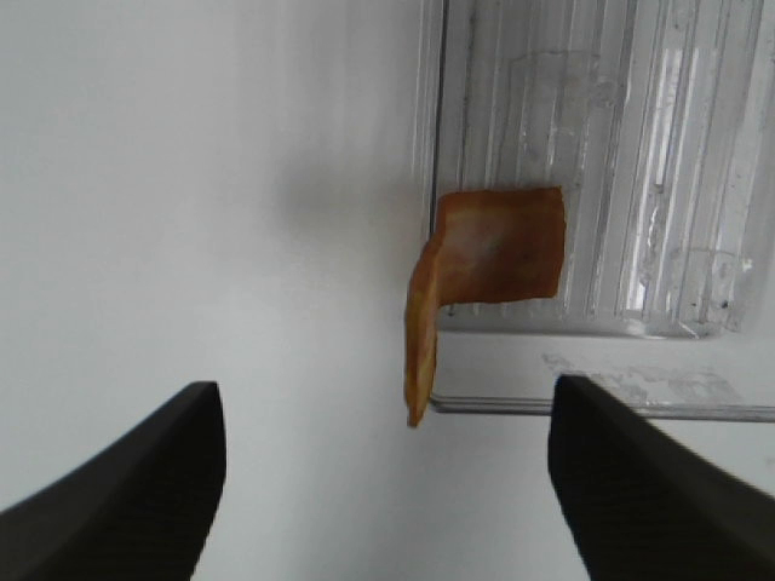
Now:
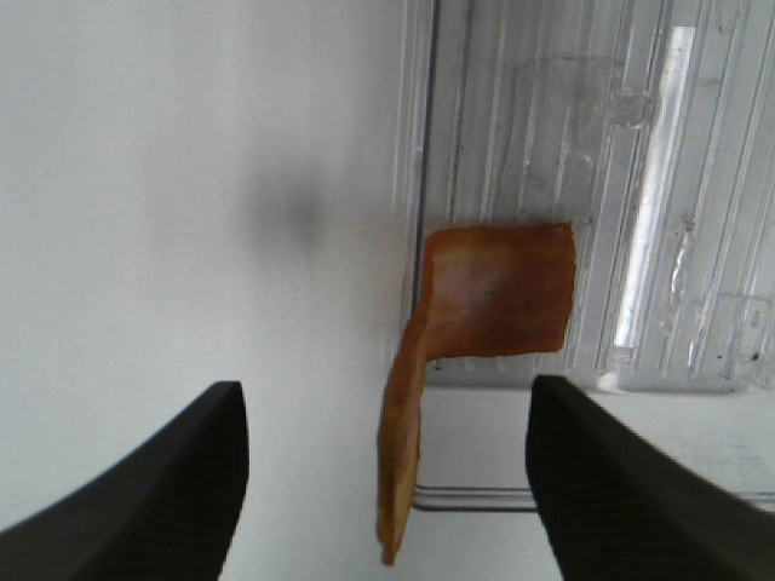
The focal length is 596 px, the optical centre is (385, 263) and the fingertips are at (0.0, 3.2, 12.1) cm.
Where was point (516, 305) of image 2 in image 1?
[516, 258]
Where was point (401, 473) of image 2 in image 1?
[422, 357]
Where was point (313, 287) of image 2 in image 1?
[345, 244]
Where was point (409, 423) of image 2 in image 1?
[429, 319]
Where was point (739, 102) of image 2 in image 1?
[696, 85]
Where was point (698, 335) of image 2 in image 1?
[673, 285]
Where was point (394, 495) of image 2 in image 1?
[417, 368]
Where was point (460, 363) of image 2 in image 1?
[470, 309]
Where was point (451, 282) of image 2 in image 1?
[460, 237]
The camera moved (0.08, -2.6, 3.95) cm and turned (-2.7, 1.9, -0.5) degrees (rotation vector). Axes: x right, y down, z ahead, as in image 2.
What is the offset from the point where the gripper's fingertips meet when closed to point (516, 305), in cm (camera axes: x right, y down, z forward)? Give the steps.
Same point in image 1: (516, 258)
Lens distortion: small
With the camera's turn undone = (516, 258) rotated by (2.7, -1.9, 0.5) degrees = (496, 231)
Shift in y = 231 − 305 = -74 px
Pixels from centre = 231 − 263 = -32 px
Depth = (focal length × move down − pixels from centre × move ahead) / shift = (596 × (-2.6) − (-32) × 3.95) / (-74) = (-1549.6 − (-126.4)) / (-74) = -1423.2 / (-74) = 19.2 cm
Right of the camera = (x − centre x) × depth / focal length = (516 − 385) × 19.2 / 596 = 4.2 cm
Down from the camera = (y − centre y) × depth / focal length = (305 − 263) × 19.2 / 596 = 1.4 cm
From the fingertips = (right, down, depth) − fingertips = (4.2, 1.4, 19.2) − (0.0, 3.2, 12.1) = (4.2, -1.8, 7.1) cm
Between the fingers? no
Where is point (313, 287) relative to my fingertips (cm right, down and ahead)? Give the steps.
Same point in image 1: (345, 244)
Lens distortion: small
With the camera's turn undone = (345, 244) rotated by (2.7, -1.9, 0.5) degrees = (325, 215)
Shift in y = 215 − 287 = -72 px
Pixels from centre = 215 − 263 = -48 px
Depth = (focal length × move down − pixels from centre × move ahead) / shift = (596 × (-2.6) − (-48) × 3.95) / (-72) = (-1549.6 − (-189.6)) / (-72) = -1360 / (-72) = 18.9 cm
Right of the camera = (x − centre x) × depth / focal length = (313 − 385) × 18.9 / 596 = -2.3 cm
Down from the camera = (y − centre y) × depth / focal length = (287 − 263) × 18.9 / 596 = 0.8 cm
From the fingertips = (right, down, depth) − fingertips = (-2.3, 0.8, 18.9) − (0.0, 3.2, 12.1) = (-2.3, -2.4, 6.8) cm
Between the fingers? no
